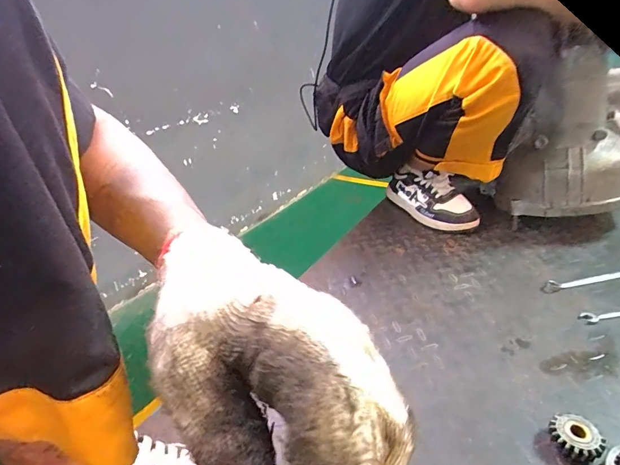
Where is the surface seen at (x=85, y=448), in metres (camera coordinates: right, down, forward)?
(-0.114, 0.109, 0.190)

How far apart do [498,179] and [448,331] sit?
41.8 centimetres

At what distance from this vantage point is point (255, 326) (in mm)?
139

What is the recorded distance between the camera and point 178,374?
5.58 inches

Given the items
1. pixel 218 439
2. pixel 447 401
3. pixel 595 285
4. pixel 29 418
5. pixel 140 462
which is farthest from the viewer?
pixel 595 285

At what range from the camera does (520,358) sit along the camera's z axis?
49.4 centimetres

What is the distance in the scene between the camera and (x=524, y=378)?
470mm

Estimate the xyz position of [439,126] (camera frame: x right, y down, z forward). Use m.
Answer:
(0.204, -0.166, 0.610)

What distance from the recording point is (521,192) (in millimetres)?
773

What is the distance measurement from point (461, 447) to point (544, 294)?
0.310 m

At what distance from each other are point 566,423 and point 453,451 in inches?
4.70

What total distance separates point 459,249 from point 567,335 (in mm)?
256

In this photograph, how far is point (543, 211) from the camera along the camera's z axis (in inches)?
28.01

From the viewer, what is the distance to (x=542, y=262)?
2.215ft

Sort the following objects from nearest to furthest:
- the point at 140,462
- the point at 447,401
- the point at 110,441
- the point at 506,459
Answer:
the point at 110,441
the point at 140,462
the point at 506,459
the point at 447,401

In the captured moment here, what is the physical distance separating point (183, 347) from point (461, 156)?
0.625 metres

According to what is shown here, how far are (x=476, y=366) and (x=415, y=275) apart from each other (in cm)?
21.0

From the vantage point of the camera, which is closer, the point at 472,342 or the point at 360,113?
the point at 472,342

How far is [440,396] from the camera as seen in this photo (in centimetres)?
46.5

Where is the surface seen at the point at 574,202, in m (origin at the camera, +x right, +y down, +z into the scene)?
(0.479, -0.054, 0.687)

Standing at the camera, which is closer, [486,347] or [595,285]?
[486,347]

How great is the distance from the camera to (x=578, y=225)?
742mm

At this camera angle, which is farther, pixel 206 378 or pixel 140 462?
pixel 140 462
